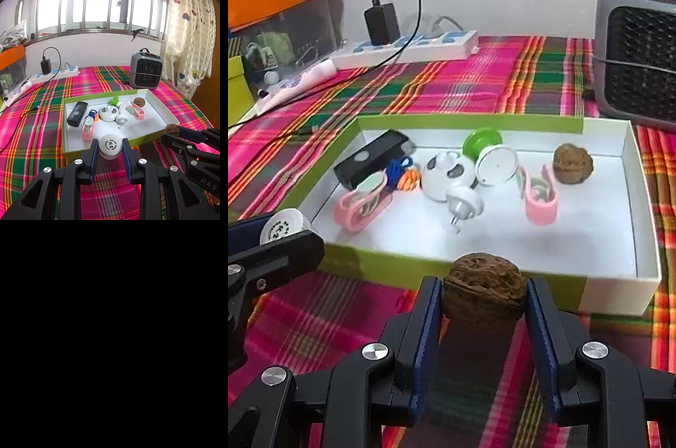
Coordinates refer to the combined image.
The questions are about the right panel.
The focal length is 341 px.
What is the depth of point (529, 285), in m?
0.112
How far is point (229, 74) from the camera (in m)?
0.418
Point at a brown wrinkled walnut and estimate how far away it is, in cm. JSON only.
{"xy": [484, 292], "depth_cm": 10.8}
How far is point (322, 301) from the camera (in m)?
0.197
